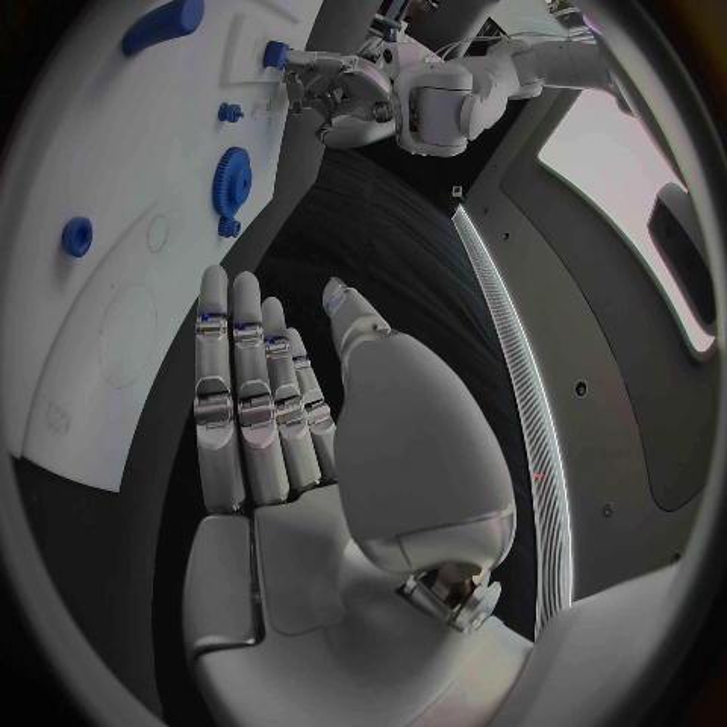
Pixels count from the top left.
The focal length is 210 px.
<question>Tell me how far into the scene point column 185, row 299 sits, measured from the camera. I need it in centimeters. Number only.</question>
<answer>15.6</answer>
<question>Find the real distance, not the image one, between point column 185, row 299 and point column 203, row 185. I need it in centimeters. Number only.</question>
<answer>8.9</answer>
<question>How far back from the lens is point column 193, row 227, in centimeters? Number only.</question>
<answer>13.1</answer>
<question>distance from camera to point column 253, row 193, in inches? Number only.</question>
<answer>8.7</answer>
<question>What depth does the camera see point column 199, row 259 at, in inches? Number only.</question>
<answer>6.3</answer>
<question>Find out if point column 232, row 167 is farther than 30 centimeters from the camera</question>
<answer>no</answer>
